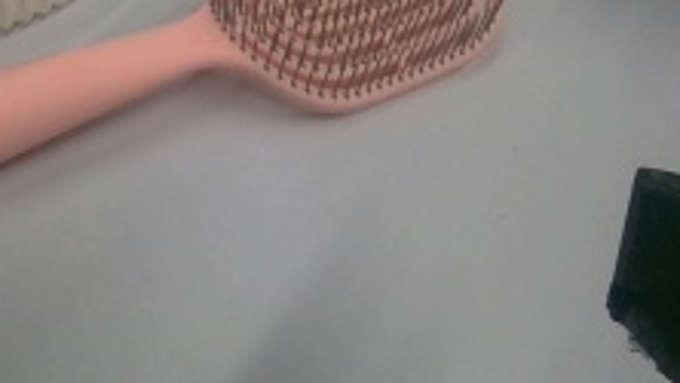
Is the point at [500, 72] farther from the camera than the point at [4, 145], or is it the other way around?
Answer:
The point at [500, 72]
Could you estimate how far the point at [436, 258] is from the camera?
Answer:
8.1 inches
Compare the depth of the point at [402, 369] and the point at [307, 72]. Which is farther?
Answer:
The point at [307, 72]
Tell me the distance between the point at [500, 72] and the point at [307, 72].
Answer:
3.2 inches
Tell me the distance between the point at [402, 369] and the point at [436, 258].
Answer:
1.5 inches
